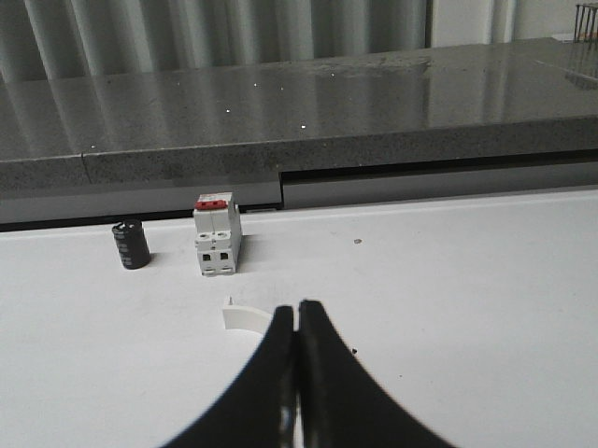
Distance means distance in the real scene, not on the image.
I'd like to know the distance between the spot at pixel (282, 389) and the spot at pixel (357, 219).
Straight line: 48.5 centimetres.
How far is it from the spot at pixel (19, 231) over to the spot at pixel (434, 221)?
53.5 centimetres
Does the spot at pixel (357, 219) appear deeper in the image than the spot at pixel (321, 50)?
nope
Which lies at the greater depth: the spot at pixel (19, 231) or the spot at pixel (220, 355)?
The spot at pixel (19, 231) sits farther back.
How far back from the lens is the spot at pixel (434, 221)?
I'd say 53.9 centimetres.
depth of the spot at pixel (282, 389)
Approximately 7.8 centimetres.
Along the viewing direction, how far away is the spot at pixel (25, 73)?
Depth: 104.1 centimetres.
